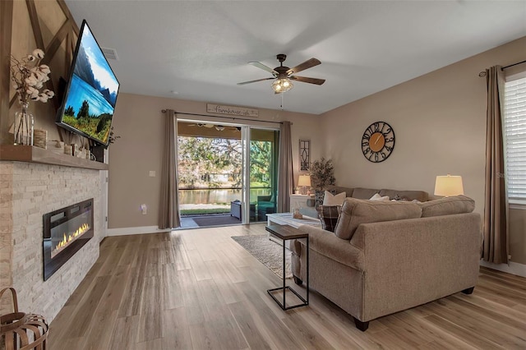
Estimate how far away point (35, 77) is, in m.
1.594
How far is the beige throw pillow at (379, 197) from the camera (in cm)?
427.3
